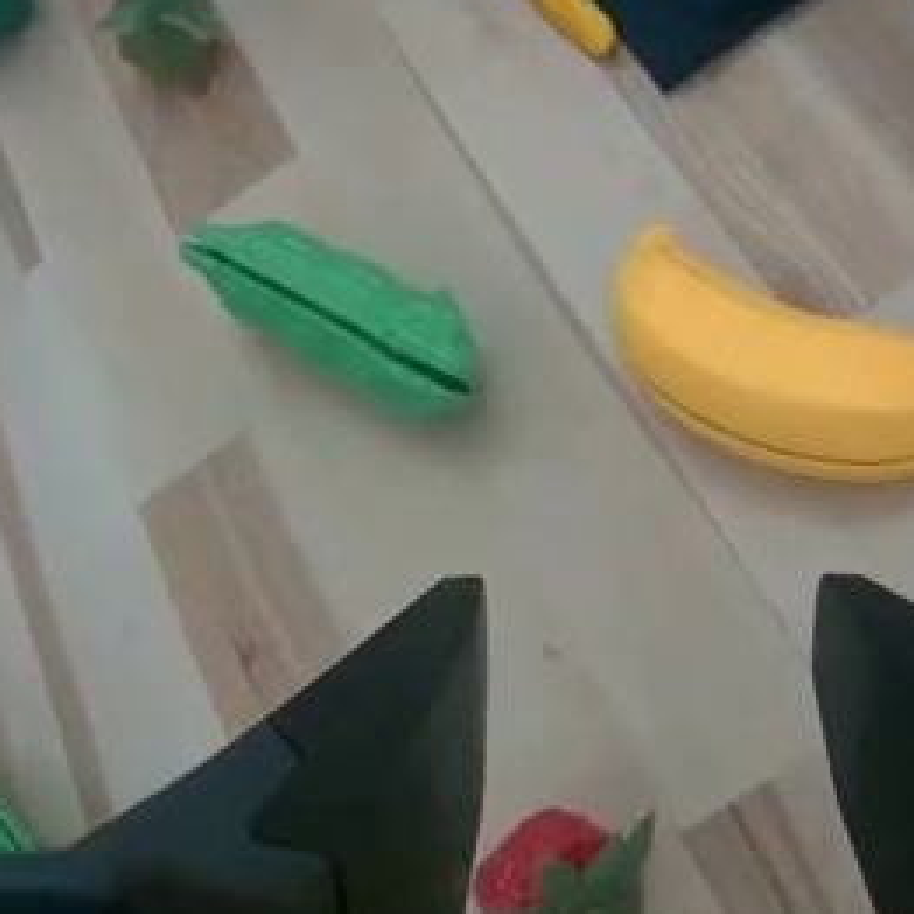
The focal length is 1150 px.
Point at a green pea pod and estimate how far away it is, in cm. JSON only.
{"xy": [376, 327], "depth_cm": 28.7}
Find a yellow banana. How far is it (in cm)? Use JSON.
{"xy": [842, 400], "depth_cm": 24.1}
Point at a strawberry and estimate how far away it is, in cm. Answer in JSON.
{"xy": [562, 873], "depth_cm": 22.9}
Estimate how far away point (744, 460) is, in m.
0.275
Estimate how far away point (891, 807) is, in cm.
8.7
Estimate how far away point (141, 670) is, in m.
0.306
